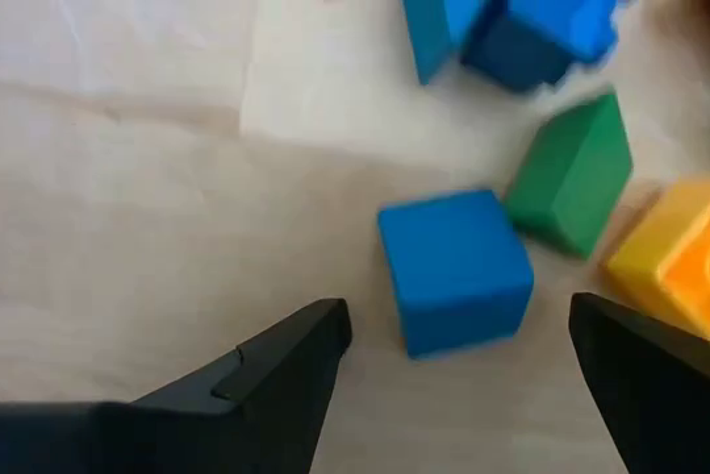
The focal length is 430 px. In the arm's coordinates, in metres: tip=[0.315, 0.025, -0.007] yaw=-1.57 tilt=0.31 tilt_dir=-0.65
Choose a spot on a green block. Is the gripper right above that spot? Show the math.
Green block: pixel (571, 171)
Spot straight below the gripper: (450, 315)
Error right in the image ≈ 0.022 m
Error up in the image ≈ 0.036 m
Image right, in the arm's axes = (cos(yaw), sin(yaw)) = (cos(-1.57), sin(-1.57)) = (0.001, -1.000)
Image up, in the arm's axes = (-sin(yaw), cos(yaw)) = (1.000, 0.001)
Move = error right · image right + error up · image up = 0.022 · (0.001, -1.000) + 0.036 · (1.000, 0.001) = (0.036, -0.022) m
Goal = tip + move = (0.315, 0.025) + (0.036, -0.022) = (0.351, 0.003) m
Distance to move = √(0.036² + (-0.022)²) = 0.042 m
Lined up (within 0.02 m)? 0.042 ≥ 0.02, so no
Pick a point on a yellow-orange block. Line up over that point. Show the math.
Yellow-orange block: pixel (706, 265)
Spot straight below the gripper: (450, 315)
Error right in the image ≈ 0.058 m
Error up in the image ≈ 0.014 m
Image right, in the arm's axes = (cos(yaw), sin(yaw)) = (cos(-1.57), sin(-1.57)) = (0.001, -1.000)
Image up, in the arm's axes = (-sin(yaw), cos(yaw)) = (1.000, 0.001)
Move = error right · image right + error up · image up = 0.058 · (0.001, -1.000) + 0.014 · (1.000, 0.001) = (0.014, -0.058) m
Goal = tip + move = (0.315, 0.025) + (0.014, -0.058) = (0.329, -0.033) m
Distance to move = √(0.014² + (-0.058)²) = 0.060 m
Lined up to begin with (within 0.02 m)? 0.060 ≥ 0.02, so no
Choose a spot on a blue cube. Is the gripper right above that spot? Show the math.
Blue cube: pixel (455, 270)
Spot straight below the gripper: (450, 315)
Error right in the image ≈ -0.002 m
Error up in the image ≈ 0.014 m
Image right, in the arm's axes = (cos(yaw), sin(yaw)) = (cos(-1.57), sin(-1.57)) = (0.001, -1.000)
Image up, in the arm's axes = (-sin(yaw), cos(yaw)) = (1.000, 0.001)
Move = error right · image right + error up · image up = -0.002 · (0.001, -1.000) + 0.014 · (1.000, 0.001) = (0.014, 0.002) m
Goal = tip + move = (0.315, 0.025) + (0.014, 0.002) = (0.329, 0.027) m
Distance to move = √(0.014² + 0.002²) = 0.014 m
Lined up (within 0.02 m)? 0.014 < 0.02, so yes
